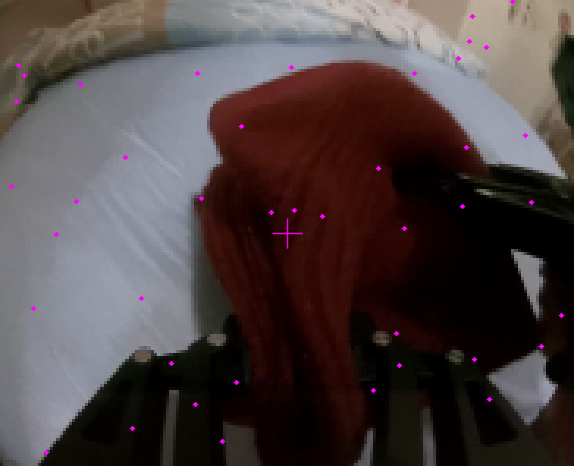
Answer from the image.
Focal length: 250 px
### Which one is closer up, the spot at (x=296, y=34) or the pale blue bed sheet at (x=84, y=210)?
The pale blue bed sheet at (x=84, y=210).

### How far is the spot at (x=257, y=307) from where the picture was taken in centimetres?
9.0 cm.

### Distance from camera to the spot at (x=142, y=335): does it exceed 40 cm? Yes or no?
No.

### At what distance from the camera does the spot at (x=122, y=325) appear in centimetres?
16.9 cm.

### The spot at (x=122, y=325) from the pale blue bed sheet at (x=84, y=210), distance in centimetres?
15.1 cm.

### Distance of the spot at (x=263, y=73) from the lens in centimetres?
41.7 cm.

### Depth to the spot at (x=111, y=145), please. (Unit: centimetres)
28.4 cm.

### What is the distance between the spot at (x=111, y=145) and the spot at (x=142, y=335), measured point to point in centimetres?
27.5 cm.

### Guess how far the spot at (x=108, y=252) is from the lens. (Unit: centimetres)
20.1 cm.

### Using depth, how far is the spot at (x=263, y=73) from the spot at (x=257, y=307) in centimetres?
47.1 cm.

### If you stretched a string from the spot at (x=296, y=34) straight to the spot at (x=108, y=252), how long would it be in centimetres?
69.1 cm.

